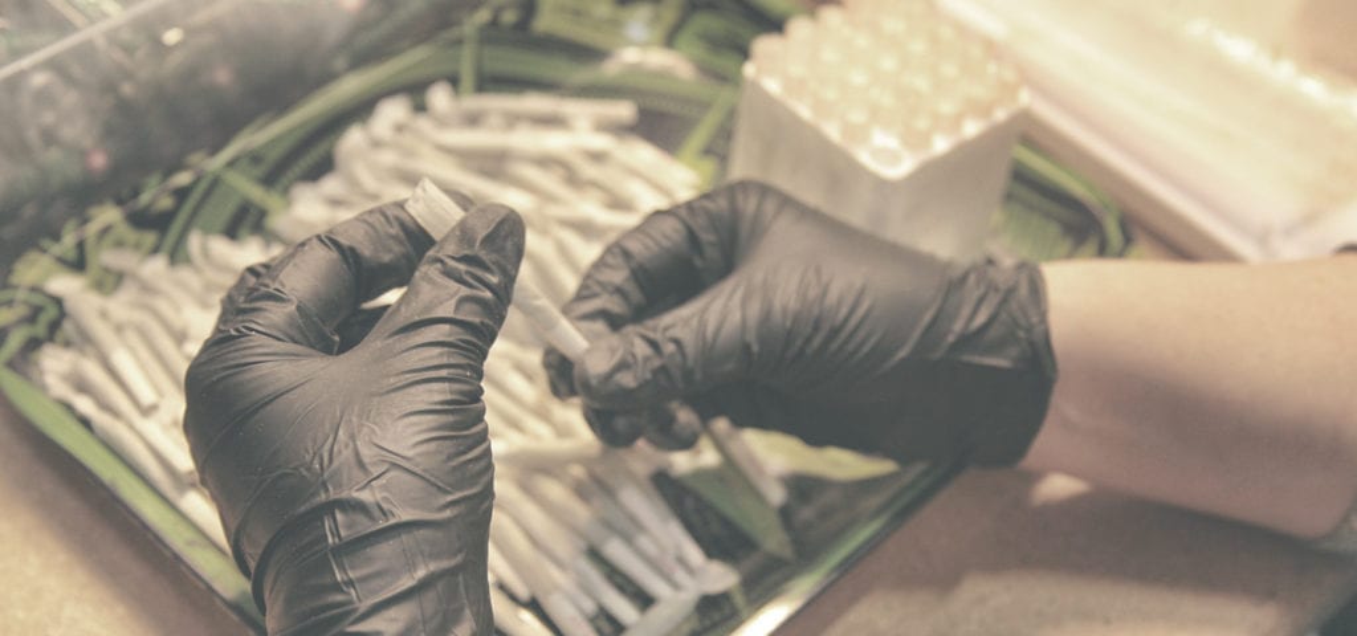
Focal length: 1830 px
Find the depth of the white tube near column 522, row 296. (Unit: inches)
approximately 20.7 in
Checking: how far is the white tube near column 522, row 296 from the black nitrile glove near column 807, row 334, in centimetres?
approximately 9.6 cm
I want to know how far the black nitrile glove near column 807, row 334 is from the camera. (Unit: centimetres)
approximately 56.8 cm
